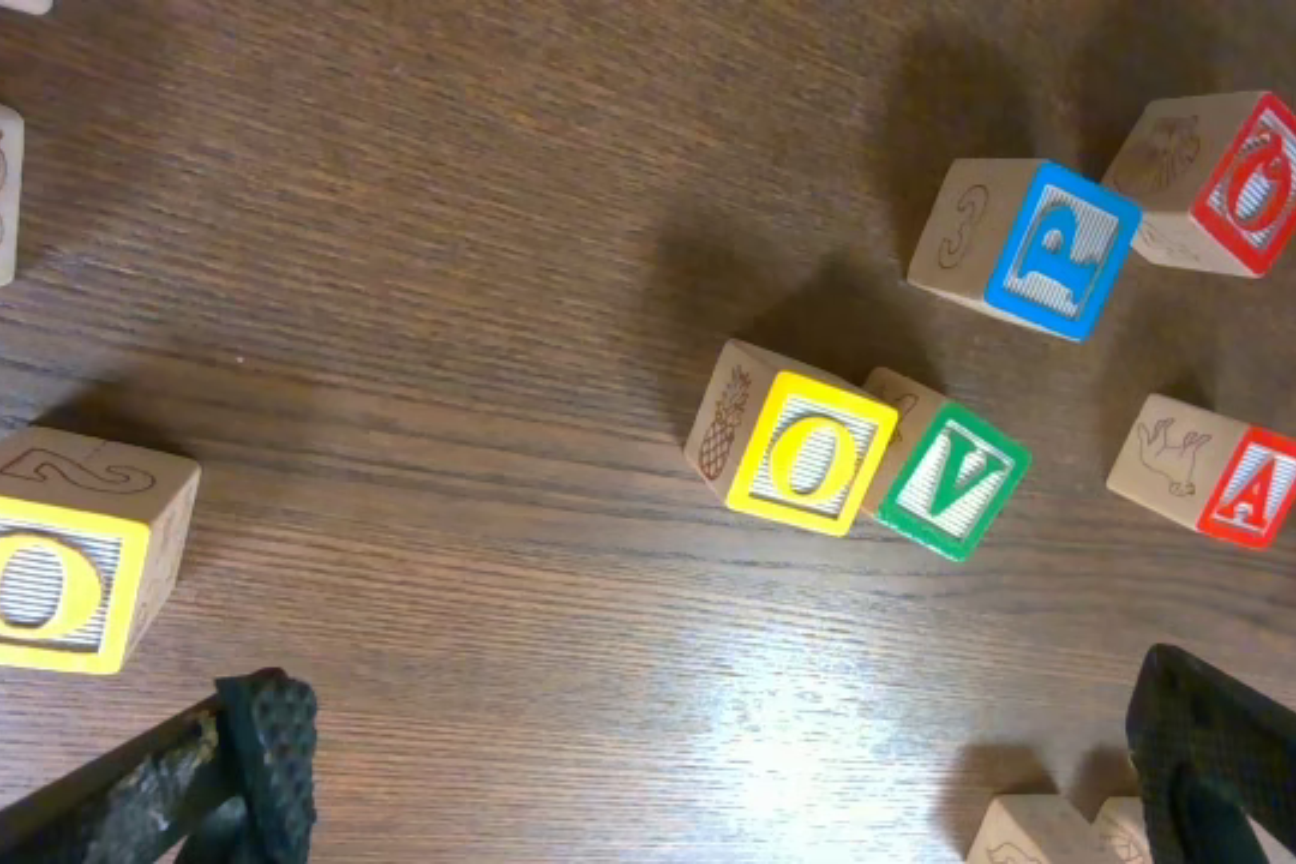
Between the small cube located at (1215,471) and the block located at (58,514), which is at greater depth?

the small cube

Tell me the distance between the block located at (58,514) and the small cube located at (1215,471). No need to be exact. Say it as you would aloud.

two hundred forty-five millimetres

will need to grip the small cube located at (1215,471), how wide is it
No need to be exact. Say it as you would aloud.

twenty-nine millimetres

